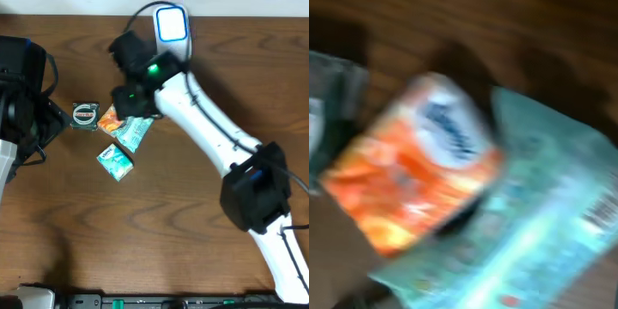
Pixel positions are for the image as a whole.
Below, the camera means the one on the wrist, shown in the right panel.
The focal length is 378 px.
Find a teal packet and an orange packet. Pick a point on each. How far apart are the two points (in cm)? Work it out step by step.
Teal packet: pixel (531, 242), depth ≈ 14.7 cm
Orange packet: pixel (407, 165), depth ≈ 15.9 cm
Difference across the image ≈ 5.9 cm
Depth difference = 15.9 − 14.7 = 1.2 cm
Distance = √(difference across the image² + depth difference²) = √(5.9² + 1.2²) = 6.0 cm
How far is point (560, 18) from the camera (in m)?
0.165
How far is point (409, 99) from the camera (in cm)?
15.8
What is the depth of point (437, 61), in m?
0.178
